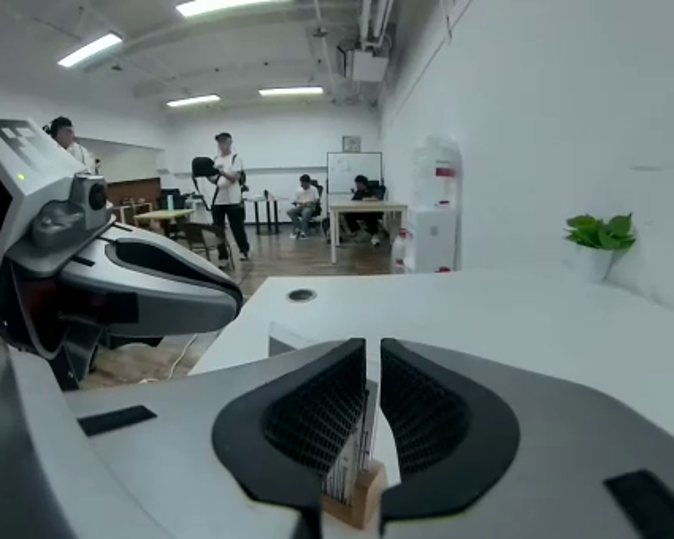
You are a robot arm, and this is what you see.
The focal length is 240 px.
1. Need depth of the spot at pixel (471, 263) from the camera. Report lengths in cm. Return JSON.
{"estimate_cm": 120}
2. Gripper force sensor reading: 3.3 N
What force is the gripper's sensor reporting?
3.3 N
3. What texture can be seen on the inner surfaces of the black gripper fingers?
They have a mesh-like grid texture.
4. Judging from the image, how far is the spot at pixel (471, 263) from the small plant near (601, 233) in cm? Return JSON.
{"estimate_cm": 87}
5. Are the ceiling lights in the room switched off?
No, they are on.
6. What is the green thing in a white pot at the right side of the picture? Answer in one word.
Plant
